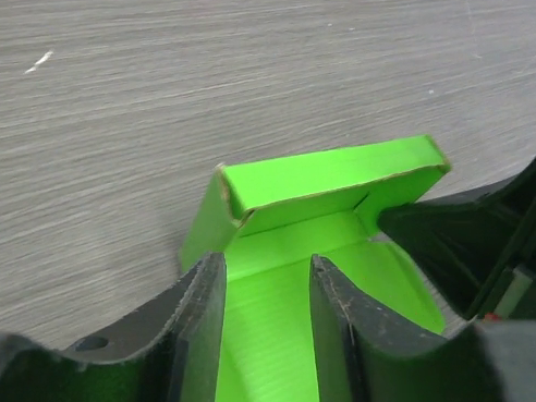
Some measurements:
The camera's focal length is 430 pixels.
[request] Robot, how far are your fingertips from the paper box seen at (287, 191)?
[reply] Around 4.0 centimetres.
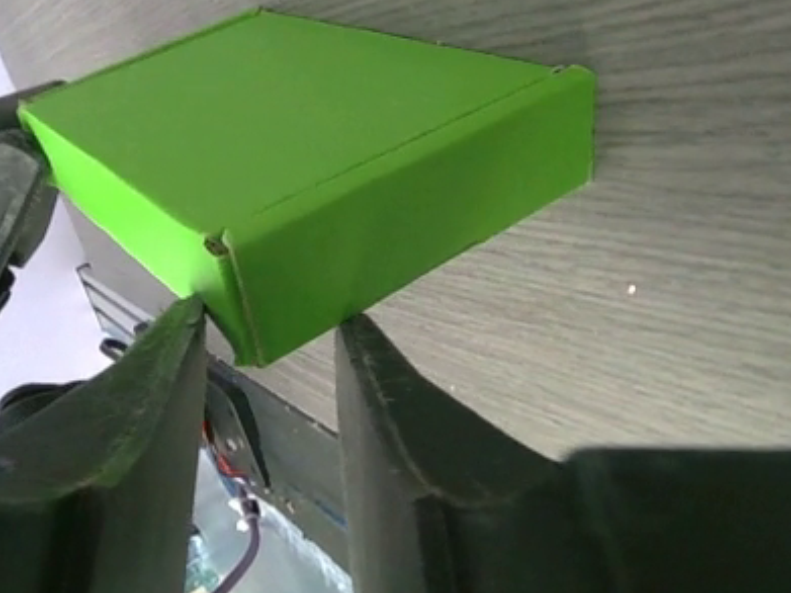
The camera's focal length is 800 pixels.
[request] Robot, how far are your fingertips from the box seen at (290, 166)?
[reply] Around 3.0 centimetres.
